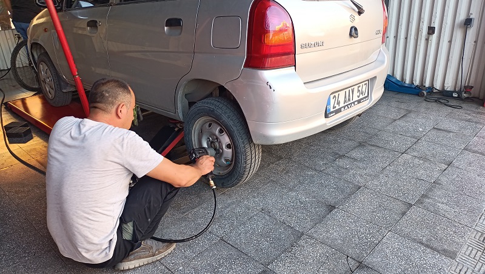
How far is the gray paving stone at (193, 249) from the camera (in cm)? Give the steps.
Edge pixels: (159, 262), (221, 237)
Actual span ≈ 38.4 cm
Span in the image = sqrt((221 - 159)^2 + (262 - 237)^2) = 67 px
Focal length ≈ 360 px
Depth = focal length * actual span / span in the image = 360 * 38.4 / 67 = 206.3 cm
